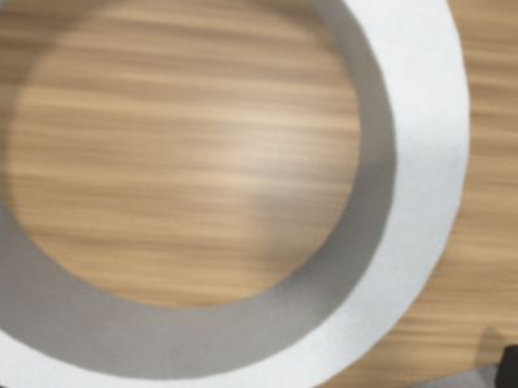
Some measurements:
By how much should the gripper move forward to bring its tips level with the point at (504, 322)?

0.6 in

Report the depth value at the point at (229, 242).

3.7 in

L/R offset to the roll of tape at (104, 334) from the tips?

Left: 1.3 in

